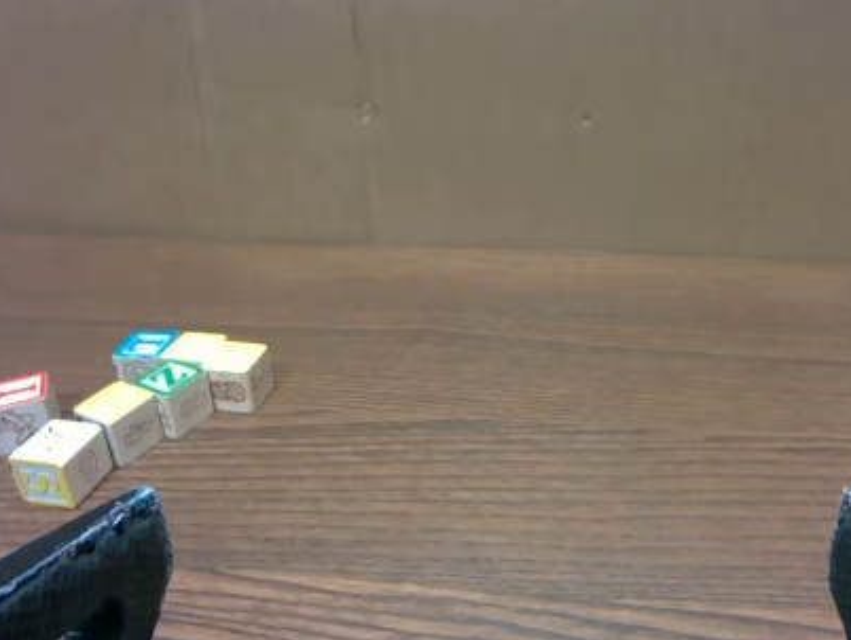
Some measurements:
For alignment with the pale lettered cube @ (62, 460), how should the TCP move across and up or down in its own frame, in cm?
21.3 to the left, 14.9 down
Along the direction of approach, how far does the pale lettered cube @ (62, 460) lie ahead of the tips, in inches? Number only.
7.5
